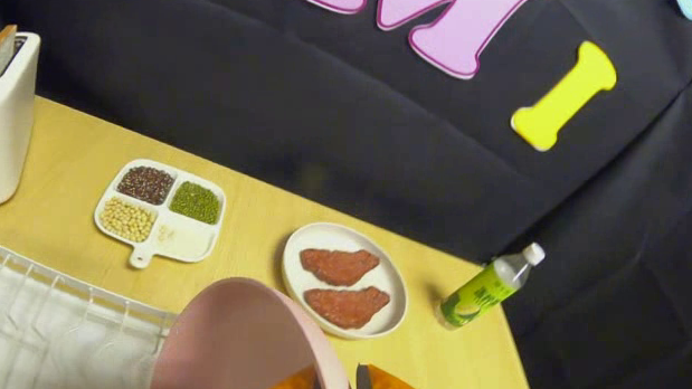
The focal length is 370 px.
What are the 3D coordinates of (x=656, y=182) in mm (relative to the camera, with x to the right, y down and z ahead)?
(861, -61, 746)

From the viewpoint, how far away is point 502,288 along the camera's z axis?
484 millimetres

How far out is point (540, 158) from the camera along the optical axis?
2.530 ft

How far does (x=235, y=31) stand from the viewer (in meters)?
0.49

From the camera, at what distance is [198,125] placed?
58.3cm

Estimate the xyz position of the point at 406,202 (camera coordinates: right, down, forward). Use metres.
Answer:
(0.132, 0.020, 0.794)

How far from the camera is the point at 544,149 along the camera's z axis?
75.3 cm

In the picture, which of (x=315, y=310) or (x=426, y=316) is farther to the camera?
(x=426, y=316)

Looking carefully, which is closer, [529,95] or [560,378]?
[529,95]

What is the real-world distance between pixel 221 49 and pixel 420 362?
1.992 ft

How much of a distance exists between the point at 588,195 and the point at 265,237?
908mm

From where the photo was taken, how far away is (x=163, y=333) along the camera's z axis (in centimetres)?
29.9

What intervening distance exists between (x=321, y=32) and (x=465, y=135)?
1.172 feet

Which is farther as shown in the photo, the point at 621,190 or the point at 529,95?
the point at 621,190

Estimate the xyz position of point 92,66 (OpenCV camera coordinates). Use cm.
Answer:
(-42.0, -25.6, 46.9)

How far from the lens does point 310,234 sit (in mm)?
528

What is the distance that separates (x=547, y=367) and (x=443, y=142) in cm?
83.6

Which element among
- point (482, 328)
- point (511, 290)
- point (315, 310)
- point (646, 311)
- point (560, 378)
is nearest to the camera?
point (315, 310)

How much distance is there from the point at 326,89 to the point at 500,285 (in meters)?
0.44

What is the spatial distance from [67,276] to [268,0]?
0.48 meters

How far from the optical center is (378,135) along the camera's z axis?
659mm

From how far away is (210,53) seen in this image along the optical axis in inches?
19.75

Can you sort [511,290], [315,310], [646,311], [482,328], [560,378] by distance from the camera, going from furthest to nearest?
1. [560,378]
2. [646,311]
3. [482,328]
4. [511,290]
5. [315,310]
